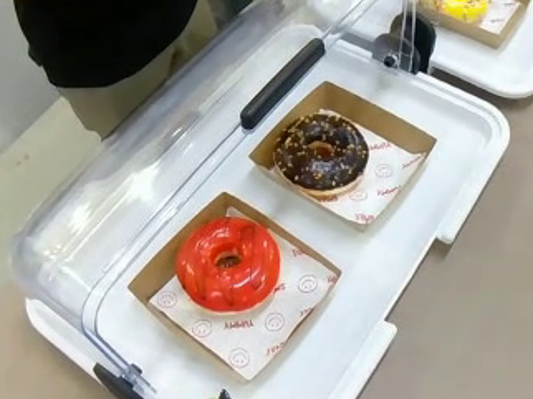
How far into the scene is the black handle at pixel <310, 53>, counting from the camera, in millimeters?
420 mm

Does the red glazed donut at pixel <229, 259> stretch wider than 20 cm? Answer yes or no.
no

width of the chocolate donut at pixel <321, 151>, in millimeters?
90 mm

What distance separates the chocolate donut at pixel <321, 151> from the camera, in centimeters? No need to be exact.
59 cm

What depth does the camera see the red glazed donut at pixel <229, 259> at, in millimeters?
518 mm

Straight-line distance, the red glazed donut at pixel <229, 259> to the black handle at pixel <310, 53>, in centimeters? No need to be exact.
20 cm

